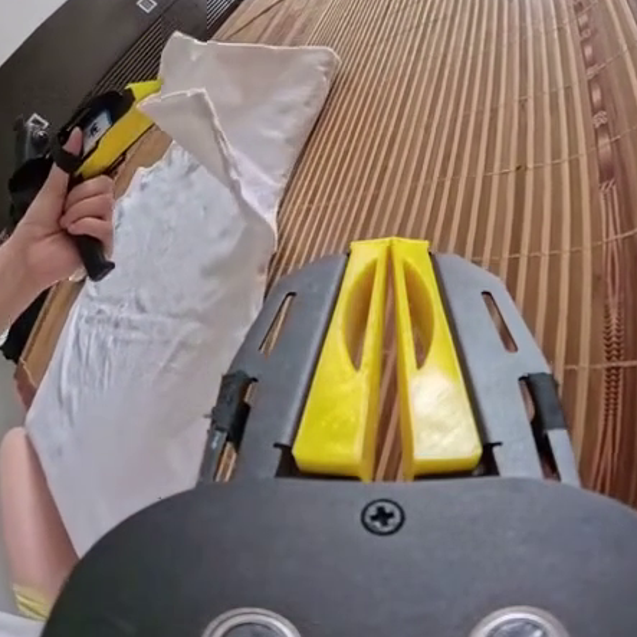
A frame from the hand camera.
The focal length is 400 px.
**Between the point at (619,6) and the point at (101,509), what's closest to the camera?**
point at (619,6)

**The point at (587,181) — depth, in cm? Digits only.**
16.5

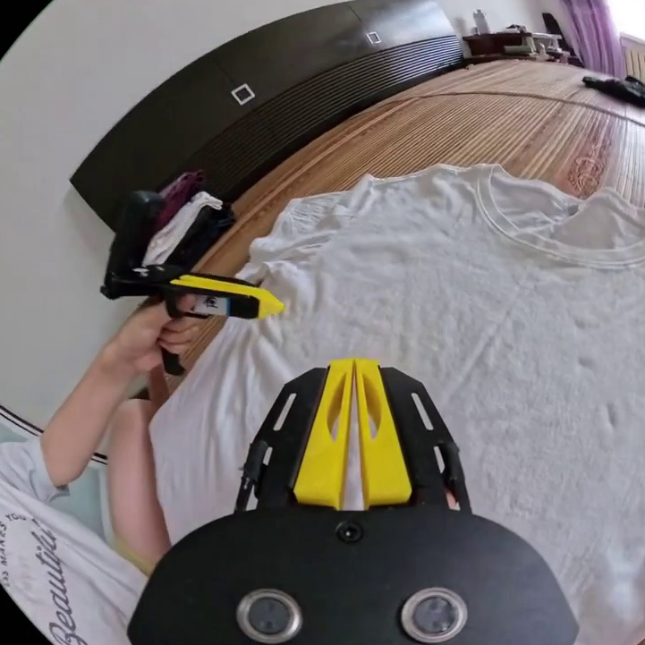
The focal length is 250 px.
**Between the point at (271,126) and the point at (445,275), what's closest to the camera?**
point at (445,275)

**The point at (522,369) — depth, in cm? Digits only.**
12.9

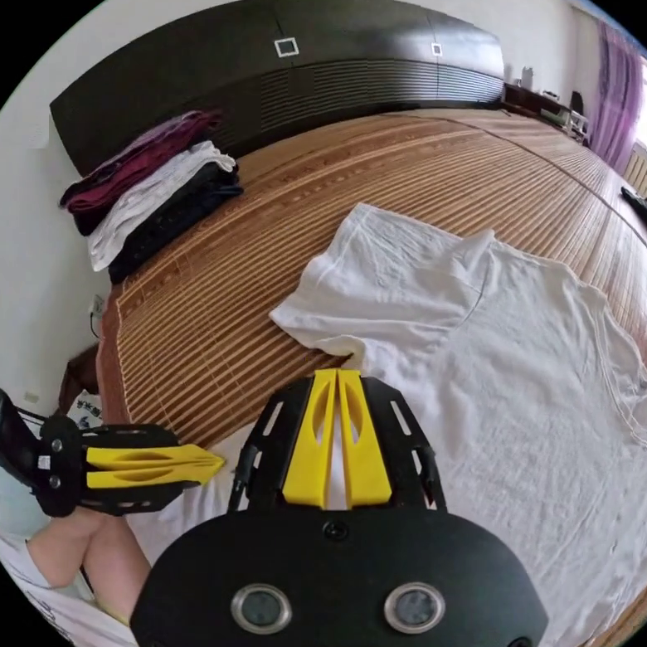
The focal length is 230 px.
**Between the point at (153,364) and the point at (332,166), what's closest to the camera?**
point at (153,364)

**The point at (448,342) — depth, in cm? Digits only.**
17.7

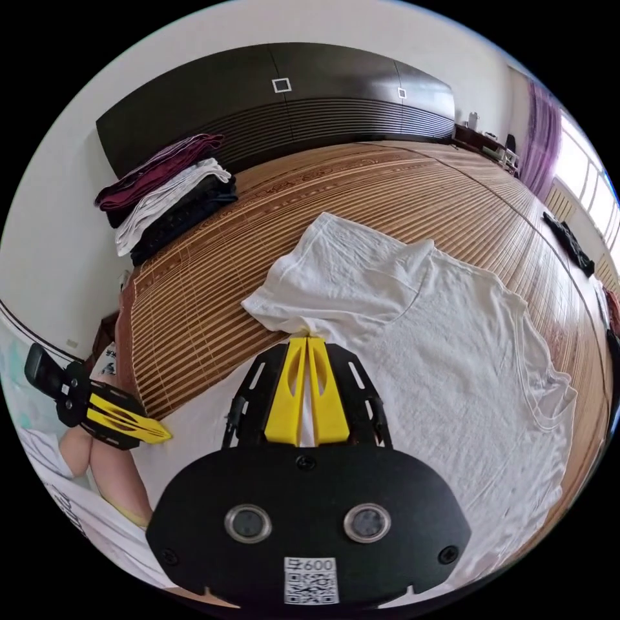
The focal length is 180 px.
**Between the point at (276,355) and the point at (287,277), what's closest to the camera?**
point at (276,355)

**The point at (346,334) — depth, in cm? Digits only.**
17.4

